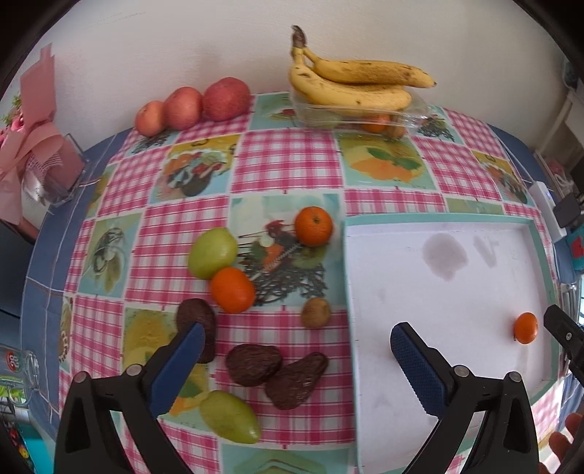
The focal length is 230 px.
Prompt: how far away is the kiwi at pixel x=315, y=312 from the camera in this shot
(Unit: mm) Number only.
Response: 170

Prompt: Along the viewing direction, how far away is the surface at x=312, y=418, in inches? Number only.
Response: 6.1

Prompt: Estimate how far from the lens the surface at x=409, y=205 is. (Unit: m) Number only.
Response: 0.219

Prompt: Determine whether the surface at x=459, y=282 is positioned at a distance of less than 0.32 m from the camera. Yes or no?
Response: yes

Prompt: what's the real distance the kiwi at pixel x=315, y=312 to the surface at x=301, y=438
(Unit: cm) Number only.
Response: 11.7

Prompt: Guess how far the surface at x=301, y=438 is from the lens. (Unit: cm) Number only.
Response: 14.7

